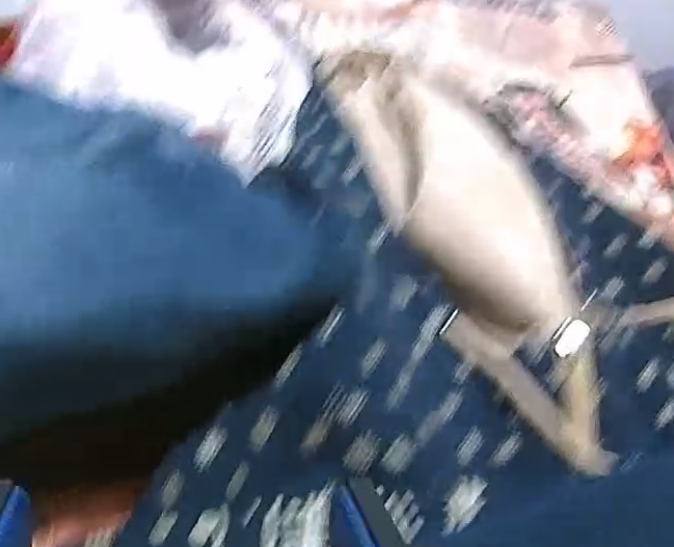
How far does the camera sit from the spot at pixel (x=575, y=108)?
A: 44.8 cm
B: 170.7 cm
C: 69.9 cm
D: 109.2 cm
C
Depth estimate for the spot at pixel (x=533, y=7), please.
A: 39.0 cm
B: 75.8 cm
B
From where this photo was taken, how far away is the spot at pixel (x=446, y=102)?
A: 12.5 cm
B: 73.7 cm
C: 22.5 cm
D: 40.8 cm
D
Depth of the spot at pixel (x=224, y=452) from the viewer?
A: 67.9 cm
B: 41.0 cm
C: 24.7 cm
C
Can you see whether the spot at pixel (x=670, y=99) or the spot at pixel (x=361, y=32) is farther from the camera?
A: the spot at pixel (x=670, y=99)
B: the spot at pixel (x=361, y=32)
A
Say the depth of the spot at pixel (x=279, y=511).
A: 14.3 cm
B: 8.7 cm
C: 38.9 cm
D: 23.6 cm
D
